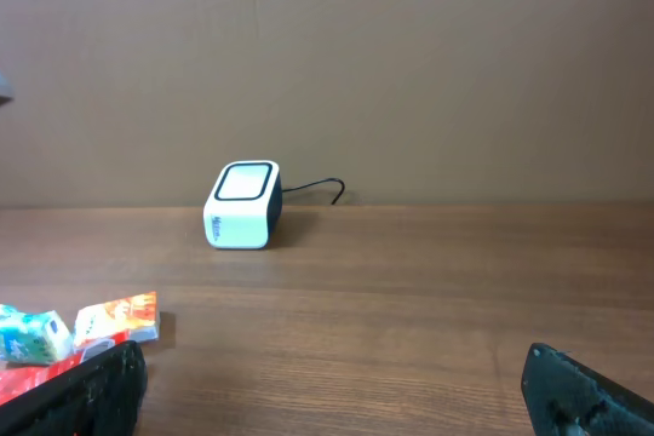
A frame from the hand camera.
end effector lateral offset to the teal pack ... 26.5 cm left
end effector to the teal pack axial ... 18.7 cm
